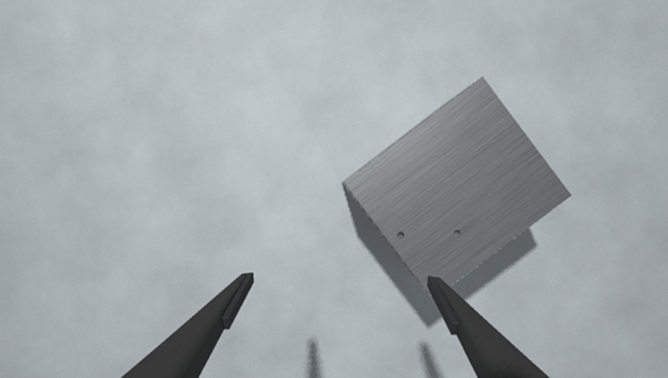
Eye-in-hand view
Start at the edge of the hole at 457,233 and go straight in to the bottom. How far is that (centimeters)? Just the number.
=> 0.3
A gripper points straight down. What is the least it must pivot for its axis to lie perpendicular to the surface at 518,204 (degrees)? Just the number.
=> 0
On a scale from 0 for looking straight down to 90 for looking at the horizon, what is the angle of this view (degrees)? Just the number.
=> 1
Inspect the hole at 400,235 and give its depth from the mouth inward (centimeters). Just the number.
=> 0.4
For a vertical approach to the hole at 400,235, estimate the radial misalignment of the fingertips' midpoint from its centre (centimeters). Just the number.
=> 3.8
